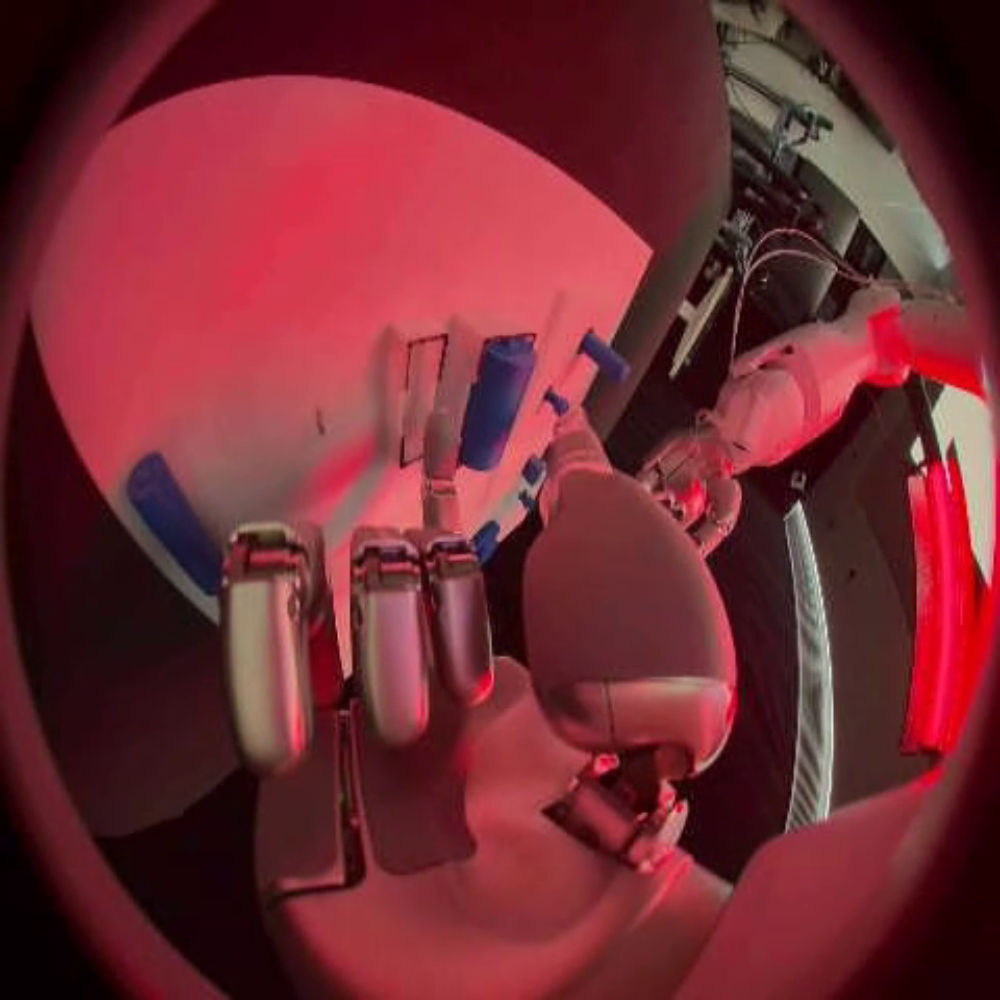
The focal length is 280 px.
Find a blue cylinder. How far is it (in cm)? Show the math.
Location: (496, 403)
Endpoints: (472, 393), (522, 407)
Span in pixels = √((522 − 472)² + (407 − 393)²) = 52 px
Actual span ≈ 2.7 cm
Distance = focal length × actual span / span in pixels = 280 × 2.7 / 52 = 14.5 cm
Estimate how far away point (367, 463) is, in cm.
13.2
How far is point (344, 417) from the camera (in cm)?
10.5
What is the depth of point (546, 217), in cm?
11.5
